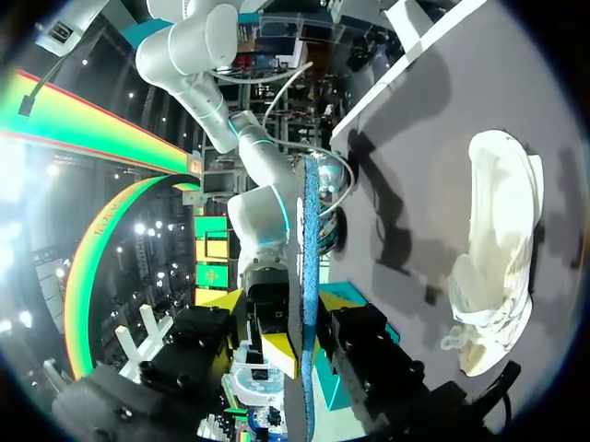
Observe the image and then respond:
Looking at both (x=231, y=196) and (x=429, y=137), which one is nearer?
(x=429, y=137)

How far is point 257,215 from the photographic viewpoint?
13.14 inches

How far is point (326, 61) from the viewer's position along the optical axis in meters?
2.525

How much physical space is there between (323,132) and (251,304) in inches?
108.10

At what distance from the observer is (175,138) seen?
18.615ft

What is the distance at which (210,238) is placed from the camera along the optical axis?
8.128 ft

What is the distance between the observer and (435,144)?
25.9 centimetres

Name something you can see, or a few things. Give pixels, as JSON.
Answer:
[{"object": "insole", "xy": [307, 275]}]

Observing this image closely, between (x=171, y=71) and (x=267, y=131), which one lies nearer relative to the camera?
(x=171, y=71)

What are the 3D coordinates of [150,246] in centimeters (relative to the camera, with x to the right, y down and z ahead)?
(-418.7, 81.2, 487.1)

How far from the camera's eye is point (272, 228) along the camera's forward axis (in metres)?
0.344

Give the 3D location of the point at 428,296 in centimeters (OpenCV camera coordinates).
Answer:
(26.7, 14.7, 27.8)

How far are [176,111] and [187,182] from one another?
8.929 ft

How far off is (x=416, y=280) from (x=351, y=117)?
1.998ft

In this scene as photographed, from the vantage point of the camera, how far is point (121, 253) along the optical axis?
11.735ft

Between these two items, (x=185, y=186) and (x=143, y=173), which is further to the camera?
(x=185, y=186)

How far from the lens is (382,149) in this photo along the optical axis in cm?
45.4

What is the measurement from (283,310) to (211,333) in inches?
5.23
